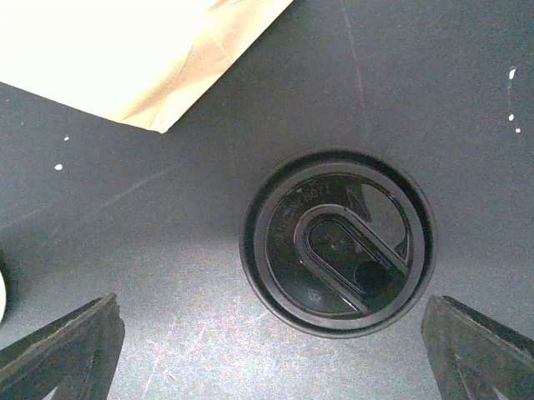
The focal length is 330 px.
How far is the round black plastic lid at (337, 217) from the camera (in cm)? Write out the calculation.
Actual size ≈ 8.5 cm
Opposite edges: (337, 150), (337, 337)
Apparent size = 337 - 150 = 187 px
Depth = focal length × actual size / apparent size = 330 × 8.5 / 187 = 15.0 cm
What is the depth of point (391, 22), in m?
0.163
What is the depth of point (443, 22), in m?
0.159
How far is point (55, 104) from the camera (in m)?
0.192
